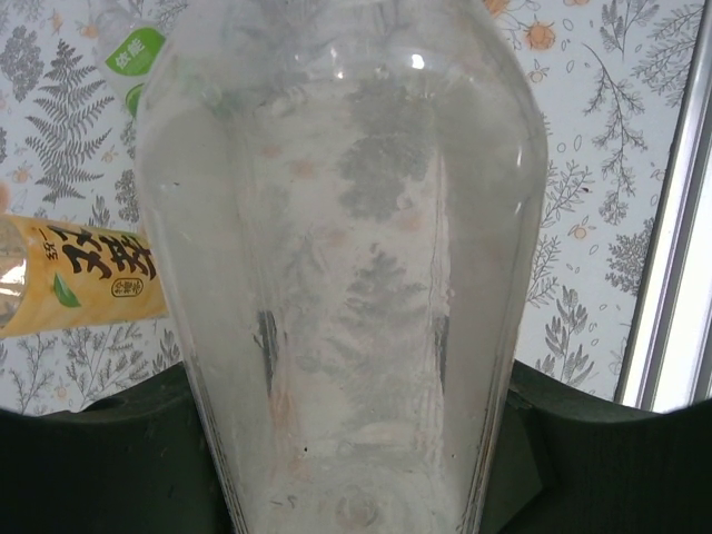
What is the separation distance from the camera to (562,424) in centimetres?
6.1

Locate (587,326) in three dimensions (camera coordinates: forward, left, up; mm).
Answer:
(301, -164, -41)

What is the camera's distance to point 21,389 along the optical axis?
1.345 feet

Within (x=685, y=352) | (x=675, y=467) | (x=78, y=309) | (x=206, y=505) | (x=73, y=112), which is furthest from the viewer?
(x=73, y=112)

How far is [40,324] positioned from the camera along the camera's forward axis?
0.709ft

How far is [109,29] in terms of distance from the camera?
405 mm

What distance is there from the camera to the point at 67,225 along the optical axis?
240 mm

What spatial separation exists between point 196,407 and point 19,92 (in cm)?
49.9

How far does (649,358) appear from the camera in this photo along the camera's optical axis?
0.956ft

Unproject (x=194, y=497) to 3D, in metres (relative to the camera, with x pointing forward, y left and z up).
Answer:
(0.077, 0.028, -0.041)

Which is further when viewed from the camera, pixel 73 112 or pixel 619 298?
pixel 73 112

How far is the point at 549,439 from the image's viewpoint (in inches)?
2.56

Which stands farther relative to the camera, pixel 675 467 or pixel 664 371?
pixel 664 371

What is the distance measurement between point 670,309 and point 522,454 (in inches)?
11.22

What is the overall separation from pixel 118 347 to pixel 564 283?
373 millimetres

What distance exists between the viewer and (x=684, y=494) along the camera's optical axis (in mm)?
41

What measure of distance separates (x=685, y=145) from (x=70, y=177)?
0.505m

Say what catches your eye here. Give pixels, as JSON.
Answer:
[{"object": "clear bottle", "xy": [356, 278]}]
